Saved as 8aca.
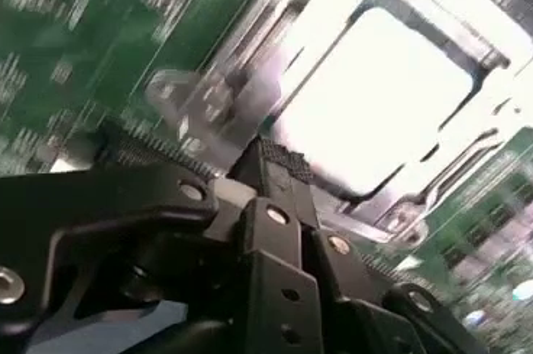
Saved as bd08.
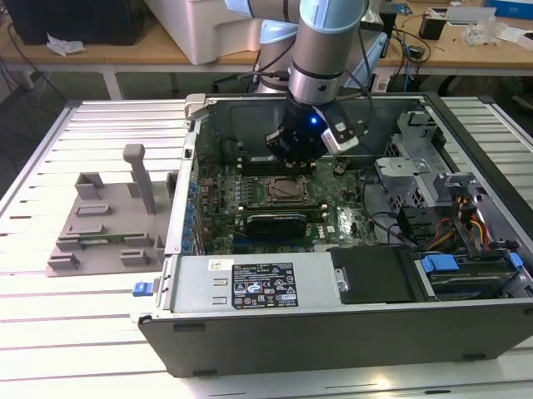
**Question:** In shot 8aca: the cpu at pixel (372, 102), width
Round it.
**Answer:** 5 cm, roughly.

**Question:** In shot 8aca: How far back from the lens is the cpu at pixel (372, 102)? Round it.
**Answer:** That's 15 cm.

